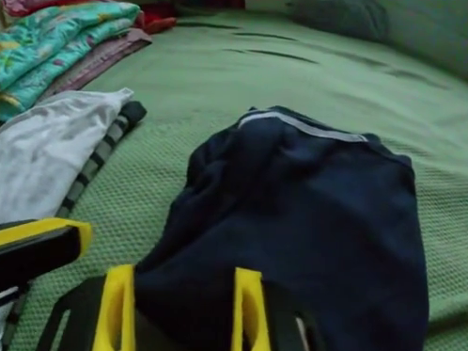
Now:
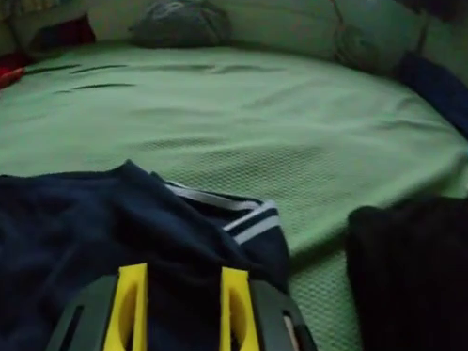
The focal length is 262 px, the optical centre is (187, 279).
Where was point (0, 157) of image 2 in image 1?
[184, 100]
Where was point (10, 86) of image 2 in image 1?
[162, 33]
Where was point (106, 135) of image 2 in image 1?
[316, 110]
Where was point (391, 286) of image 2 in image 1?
out of view
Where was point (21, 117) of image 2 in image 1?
[192, 64]
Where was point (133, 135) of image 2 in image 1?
[347, 121]
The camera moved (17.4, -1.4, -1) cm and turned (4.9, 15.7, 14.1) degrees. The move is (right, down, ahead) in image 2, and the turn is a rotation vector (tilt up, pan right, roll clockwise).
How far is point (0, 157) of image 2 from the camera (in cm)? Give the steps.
Same point in image 1: (184, 100)
Lens distortion: too large to triangulate
Estimated depth ≈ 38.9 cm
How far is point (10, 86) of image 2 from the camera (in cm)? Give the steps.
Same point in image 1: (162, 33)
Lens distortion: too large to triangulate
Estimated depth ≈ 68.7 cm
